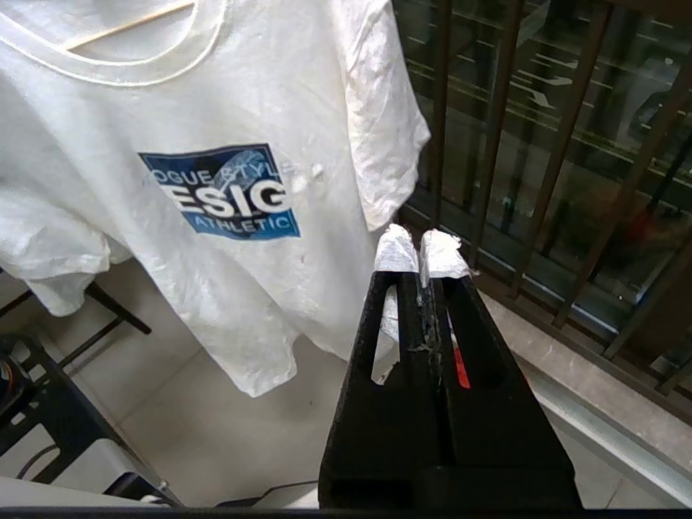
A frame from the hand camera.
The difference in camera distance, the spot at pixel (148, 368) minus the spot at pixel (665, 432), is 55.6 cm.
The distance from the spot at pixel (665, 432) to the spot at pixel (148, 368) is 145.6 cm.
Of the spot at pixel (178, 402) and the spot at pixel (481, 272), the one nearer the lens is the spot at pixel (481, 272).
The estimated distance from the spot at pixel (687, 78) to the spot at pixel (566, 388) is 76.1 cm.
